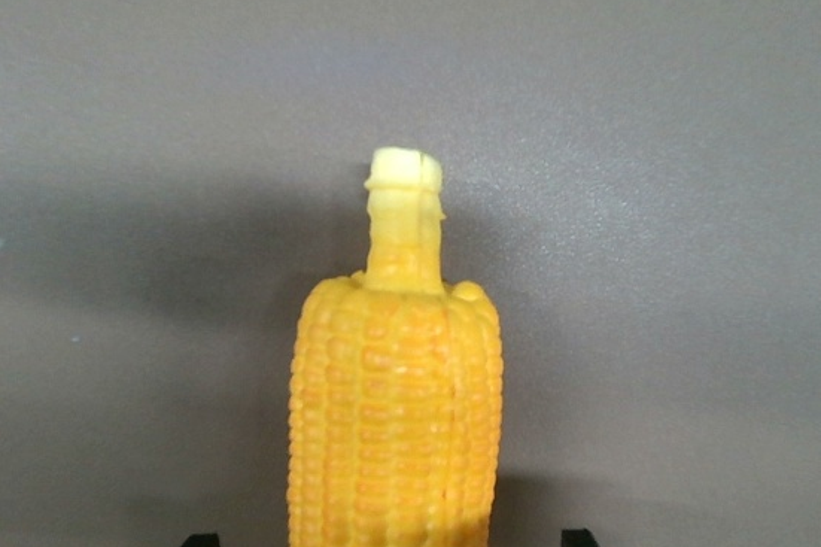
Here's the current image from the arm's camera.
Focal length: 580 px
Operator: How far does the corn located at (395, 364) sit from the gripper fingertips?
Robot: approx. 7.2 cm
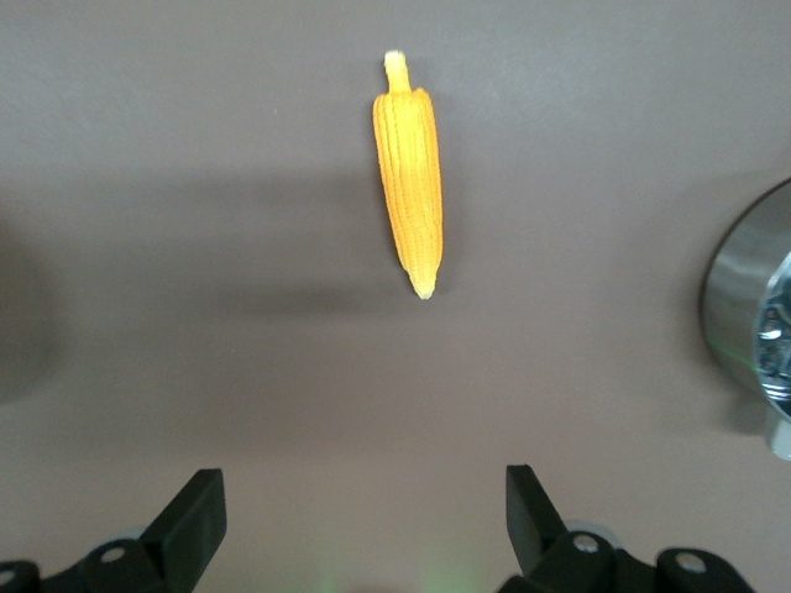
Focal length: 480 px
Operator: How far does the corn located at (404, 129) sit from the gripper fingertips?
Robot: approx. 28.2 cm
